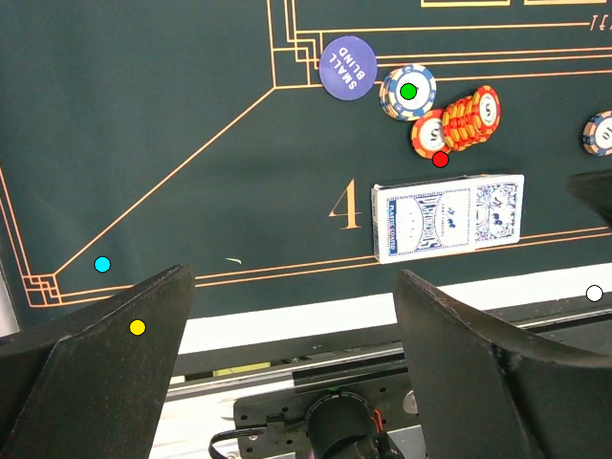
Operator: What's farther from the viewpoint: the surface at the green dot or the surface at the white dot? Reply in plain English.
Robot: Of the surface at the green dot and the surface at the white dot, the more remote from the camera is the surface at the white dot.
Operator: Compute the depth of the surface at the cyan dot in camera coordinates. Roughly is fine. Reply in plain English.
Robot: The estimated depth of the surface at the cyan dot from the camera is 31 cm.
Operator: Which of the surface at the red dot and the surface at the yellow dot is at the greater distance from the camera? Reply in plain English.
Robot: Given the surface at the red dot and the surface at the yellow dot, the farther one from the lens is the surface at the red dot.
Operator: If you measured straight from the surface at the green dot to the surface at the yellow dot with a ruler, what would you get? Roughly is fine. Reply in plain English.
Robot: Going straight from the surface at the green dot to the surface at the yellow dot covers 27 cm.
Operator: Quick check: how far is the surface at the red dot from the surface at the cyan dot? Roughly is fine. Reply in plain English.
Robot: A string stretched from the surface at the red dot to the surface at the cyan dot would measure 30 cm.
